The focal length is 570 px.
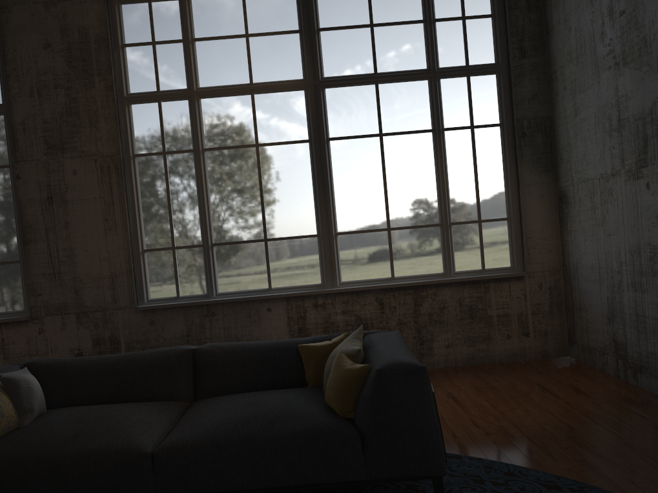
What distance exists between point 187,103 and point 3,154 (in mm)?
2059

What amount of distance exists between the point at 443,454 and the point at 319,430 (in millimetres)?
632

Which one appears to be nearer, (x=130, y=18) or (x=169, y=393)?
(x=169, y=393)

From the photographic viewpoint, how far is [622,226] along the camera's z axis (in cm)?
500

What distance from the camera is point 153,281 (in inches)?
246

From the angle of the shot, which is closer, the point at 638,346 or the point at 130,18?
the point at 638,346

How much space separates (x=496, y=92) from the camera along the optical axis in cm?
633

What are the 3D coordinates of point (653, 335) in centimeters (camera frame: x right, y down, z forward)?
(264, 73, 463)

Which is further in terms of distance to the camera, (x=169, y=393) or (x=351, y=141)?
(x=351, y=141)

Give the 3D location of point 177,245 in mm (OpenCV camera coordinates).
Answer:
(-1652, -10, 6259)

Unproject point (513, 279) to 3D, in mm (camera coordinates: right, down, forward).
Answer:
(2018, 365, 6267)

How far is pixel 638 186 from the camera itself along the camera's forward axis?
15.4ft

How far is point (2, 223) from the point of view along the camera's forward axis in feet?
20.4

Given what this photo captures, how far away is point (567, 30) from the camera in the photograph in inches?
226

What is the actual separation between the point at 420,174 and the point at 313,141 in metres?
1.22

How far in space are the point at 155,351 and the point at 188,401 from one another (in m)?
0.42

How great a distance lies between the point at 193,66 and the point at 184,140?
800 millimetres

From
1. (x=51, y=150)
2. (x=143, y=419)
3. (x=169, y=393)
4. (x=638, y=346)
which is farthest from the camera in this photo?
(x=51, y=150)

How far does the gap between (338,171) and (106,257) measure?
2.68 metres

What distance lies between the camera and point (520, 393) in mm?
5007

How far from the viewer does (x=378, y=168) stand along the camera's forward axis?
6.31 meters

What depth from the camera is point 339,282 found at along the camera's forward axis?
6283mm

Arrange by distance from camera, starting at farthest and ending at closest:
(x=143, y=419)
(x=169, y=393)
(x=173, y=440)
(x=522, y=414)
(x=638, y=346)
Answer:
1. (x=638, y=346)
2. (x=522, y=414)
3. (x=169, y=393)
4. (x=143, y=419)
5. (x=173, y=440)
